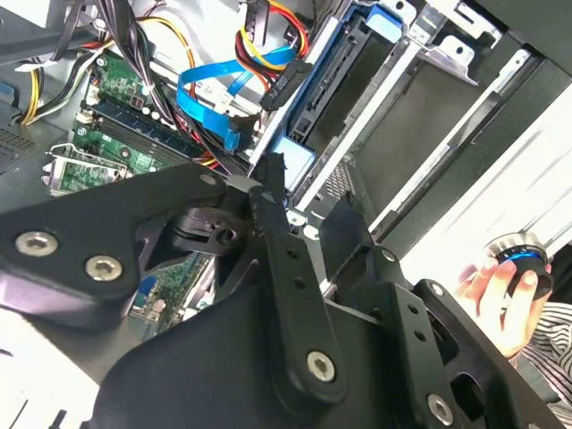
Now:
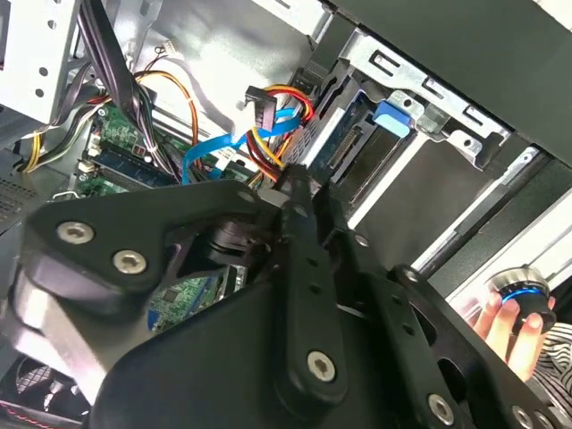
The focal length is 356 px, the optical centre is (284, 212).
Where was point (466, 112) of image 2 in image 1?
[457, 9]
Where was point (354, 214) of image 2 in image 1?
[347, 134]
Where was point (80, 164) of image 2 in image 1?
[79, 115]
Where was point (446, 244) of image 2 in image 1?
[439, 160]
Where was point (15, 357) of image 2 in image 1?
hidden
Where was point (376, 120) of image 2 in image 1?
[369, 22]
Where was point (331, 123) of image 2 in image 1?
[324, 33]
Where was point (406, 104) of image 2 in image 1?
[398, 6]
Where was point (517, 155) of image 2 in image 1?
[509, 58]
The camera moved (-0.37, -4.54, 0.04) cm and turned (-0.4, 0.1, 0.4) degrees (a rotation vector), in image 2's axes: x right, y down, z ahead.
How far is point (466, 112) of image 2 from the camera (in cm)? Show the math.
Same point in image 1: (457, 9)
Lens distortion: small
Corrected for the turn = (457, 9) rotated by (0.4, -0.1, -0.4) degrees = (455, 5)
Shift in y = 5 - 112 = -107 px
Pixels from centre = 5 - 212 = -207 px
Depth = (focal length × move down - pixels from centre × move ahead) / shift = (356 × (-4.54) - (-207) × 0.04) / (-107) = (-1616.24 - (-8.28)) / (-107) = -1607.96 / (-107) = 15.0 cm
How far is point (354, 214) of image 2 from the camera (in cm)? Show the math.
Same point in image 1: (347, 134)
Lens distortion: small
Corrected for the turn = (347, 134) rotated by (0.4, -0.1, -0.4) degrees = (346, 131)
Shift in y = 131 - 214 = -83 px
Pixels from centre = 131 - 212 = -81 px
Depth = (focal length × move down - pixels from centre × move ahead) / shift = (356 × (-4.54) - (-81) × 0.04) / (-83) = (-1616.24 - (-3.24)) / (-83) = -1613 / (-83) = 19.4 cm
